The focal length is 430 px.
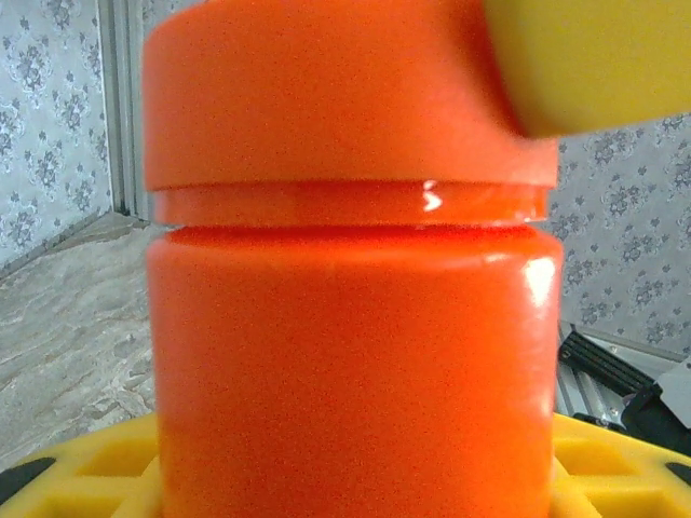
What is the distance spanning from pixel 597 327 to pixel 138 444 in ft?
2.643

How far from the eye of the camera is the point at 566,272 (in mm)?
686

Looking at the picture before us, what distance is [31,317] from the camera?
479 millimetres

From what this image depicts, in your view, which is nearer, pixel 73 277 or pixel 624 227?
pixel 73 277

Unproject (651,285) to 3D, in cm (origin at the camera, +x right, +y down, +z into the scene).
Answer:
(47.9, 4.1, 66.7)

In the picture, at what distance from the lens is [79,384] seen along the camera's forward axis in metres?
0.425

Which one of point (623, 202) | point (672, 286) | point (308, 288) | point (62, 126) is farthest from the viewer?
point (672, 286)

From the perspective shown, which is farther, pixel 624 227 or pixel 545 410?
pixel 624 227

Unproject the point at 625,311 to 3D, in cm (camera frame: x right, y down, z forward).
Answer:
(45.8, 8.6, 69.9)

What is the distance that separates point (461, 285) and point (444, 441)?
0.059 ft

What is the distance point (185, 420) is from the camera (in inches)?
2.01

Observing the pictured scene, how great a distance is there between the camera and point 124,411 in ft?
1.352

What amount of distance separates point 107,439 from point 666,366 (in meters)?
0.844

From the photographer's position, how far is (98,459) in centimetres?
6.4

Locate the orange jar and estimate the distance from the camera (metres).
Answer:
(346,356), 0.045 metres

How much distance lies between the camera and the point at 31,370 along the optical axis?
1.396ft

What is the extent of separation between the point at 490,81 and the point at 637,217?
71.1 centimetres

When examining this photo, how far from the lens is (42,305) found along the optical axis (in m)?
0.498
